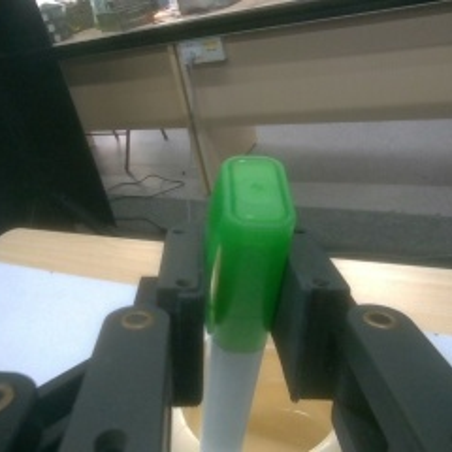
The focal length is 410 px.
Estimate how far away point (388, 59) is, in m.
1.223
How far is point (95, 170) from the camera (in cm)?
147.2
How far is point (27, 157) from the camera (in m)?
1.279
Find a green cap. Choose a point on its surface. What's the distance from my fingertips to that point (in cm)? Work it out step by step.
Where the fingertips would meet: at (229, 257), depth ~ 11.2 cm
Green cap: at (251, 209), depth ~ 8.2 cm
Ahead = object depth - fingertip depth = 8.2 - 11.2 = -3.0 cm
Right of the fingertips ~ 0.2 cm
Down from the fingertips ~ -1.2 cm
Total distance = sqrt(ahead**2 + right**2 + down**2) = sqrt((-3.0)**2 + 0.2**2 + (-1.2)**2) = 3.2 cm
